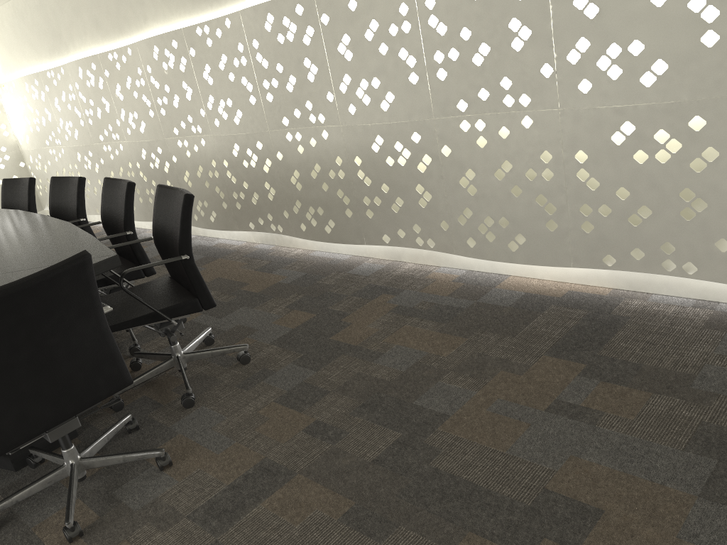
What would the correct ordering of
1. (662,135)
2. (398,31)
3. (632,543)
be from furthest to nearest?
(398,31), (662,135), (632,543)

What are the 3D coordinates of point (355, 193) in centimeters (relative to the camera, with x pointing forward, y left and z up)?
(332, 4, 42)

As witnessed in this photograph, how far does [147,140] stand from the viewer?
15.0 feet

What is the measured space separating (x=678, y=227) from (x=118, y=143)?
165 inches

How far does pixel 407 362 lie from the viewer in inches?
92.8

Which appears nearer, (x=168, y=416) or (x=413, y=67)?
(x=168, y=416)

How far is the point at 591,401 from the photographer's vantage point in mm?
1917

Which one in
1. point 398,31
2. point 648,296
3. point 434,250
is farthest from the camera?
point 434,250

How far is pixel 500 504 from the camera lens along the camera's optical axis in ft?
5.24

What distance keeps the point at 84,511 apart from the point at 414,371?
3.79 ft

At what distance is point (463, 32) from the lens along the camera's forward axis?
2606 mm

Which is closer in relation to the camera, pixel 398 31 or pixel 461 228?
pixel 398 31

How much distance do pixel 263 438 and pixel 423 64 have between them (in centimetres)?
169

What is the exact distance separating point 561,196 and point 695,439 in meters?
1.13

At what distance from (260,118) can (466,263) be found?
1479mm

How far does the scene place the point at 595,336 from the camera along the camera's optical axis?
2.26 m

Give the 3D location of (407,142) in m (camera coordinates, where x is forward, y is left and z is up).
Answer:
(2.93, -0.20, 0.61)

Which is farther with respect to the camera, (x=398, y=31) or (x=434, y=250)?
(x=434, y=250)

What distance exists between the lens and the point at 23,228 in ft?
9.32

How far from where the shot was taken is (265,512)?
1.74m

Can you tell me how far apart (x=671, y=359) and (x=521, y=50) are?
1.25 m

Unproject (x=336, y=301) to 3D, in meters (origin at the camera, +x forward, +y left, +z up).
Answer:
(3.05, 0.13, -0.14)

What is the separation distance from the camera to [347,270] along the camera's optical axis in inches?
135
